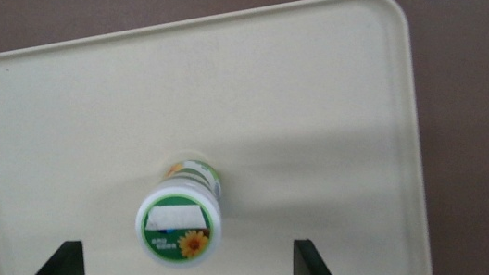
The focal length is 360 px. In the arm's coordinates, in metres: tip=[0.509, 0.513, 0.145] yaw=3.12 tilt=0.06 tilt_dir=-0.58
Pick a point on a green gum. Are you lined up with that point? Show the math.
Green gum: at (181, 221)
Spot straight below the gripper: (203, 194)
Gap right in the image ≈ -0.015 m
Gap up in the image ≈ -0.017 m
Image right, in the arm's axes = (cos(yaw), sin(yaw)) = (cos(3.12), sin(3.12)) = (-1.000, 0.022)
Image up, in the arm's axes = (-sin(yaw), cos(yaw)) = (-0.022, -1.000)
Move = gap right × image right + gap up × image up = -0.015 × (-1.000, 0.022) + (-0.017) × (-0.022, -1.000) = (0.015, 0.017) m
New position = tip + move = (0.509, 0.513) + (0.015, 0.017) = (0.524, 0.530) m
Distance to move = √(0.015² + 0.017²) = 0.023 m
Lined up (within 0.02 m)? 0.023 ≥ 0.02, so no
